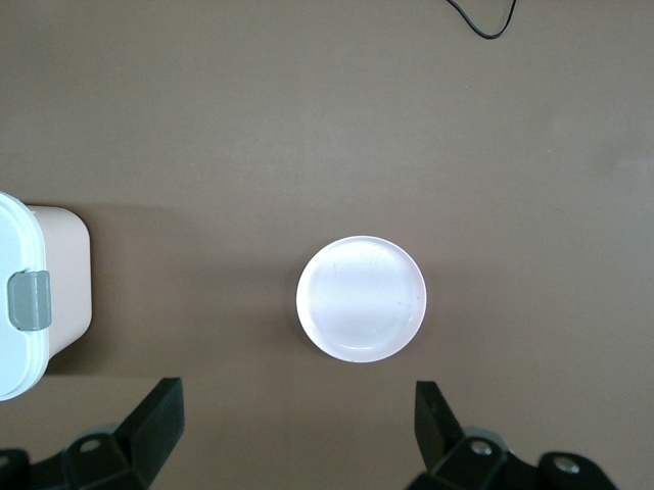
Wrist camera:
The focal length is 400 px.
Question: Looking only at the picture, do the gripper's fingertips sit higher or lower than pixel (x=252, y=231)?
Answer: lower

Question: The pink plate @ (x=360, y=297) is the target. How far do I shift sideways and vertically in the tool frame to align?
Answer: right by 5.9 cm and down by 6.2 cm

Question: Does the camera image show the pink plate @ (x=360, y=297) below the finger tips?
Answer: no

